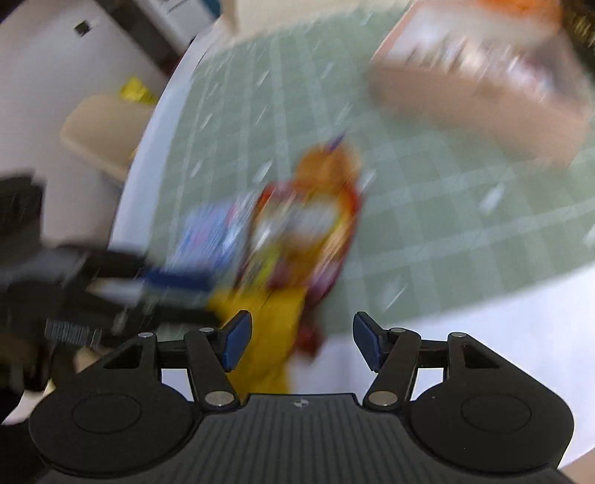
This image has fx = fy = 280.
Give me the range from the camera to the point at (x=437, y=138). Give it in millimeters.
217 millimeters

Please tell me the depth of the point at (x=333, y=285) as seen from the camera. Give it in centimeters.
20.5 centimeters

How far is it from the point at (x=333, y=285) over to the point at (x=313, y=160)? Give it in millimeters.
109 millimeters

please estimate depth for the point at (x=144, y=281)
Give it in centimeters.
19.6 centimeters

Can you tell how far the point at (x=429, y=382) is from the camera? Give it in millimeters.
146 millimeters

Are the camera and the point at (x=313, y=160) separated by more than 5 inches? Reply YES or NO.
YES

